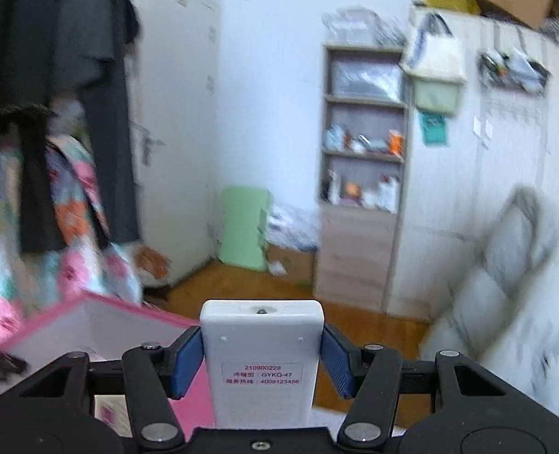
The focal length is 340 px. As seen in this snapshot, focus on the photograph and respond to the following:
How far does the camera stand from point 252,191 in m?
2.37

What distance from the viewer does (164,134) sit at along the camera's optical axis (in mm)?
1851

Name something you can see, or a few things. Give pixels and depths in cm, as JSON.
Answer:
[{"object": "pink box", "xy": [117, 319], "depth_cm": 36.1}, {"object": "white remote", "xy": [263, 337], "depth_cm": 12.2}]

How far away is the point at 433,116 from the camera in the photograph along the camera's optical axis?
5.137 feet

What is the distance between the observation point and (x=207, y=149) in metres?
2.30

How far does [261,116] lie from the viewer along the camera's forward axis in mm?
2211

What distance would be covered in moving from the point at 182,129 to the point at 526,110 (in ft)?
6.42

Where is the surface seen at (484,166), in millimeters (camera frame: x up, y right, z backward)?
(330, 1054, -1544)

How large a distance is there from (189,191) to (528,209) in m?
1.92

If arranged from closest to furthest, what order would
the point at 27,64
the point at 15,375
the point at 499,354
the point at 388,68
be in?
the point at 15,375 < the point at 499,354 < the point at 27,64 < the point at 388,68

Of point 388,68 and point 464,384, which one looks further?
point 388,68

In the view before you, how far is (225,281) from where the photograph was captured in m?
2.25

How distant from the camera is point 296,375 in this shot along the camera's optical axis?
127 millimetres

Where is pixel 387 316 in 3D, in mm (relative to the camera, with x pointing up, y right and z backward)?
(-516, 639, -1918)

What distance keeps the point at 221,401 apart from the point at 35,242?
1.00 meters

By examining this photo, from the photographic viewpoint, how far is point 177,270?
2.16 m

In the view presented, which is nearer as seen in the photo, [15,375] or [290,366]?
[290,366]

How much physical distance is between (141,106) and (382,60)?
129.6 centimetres
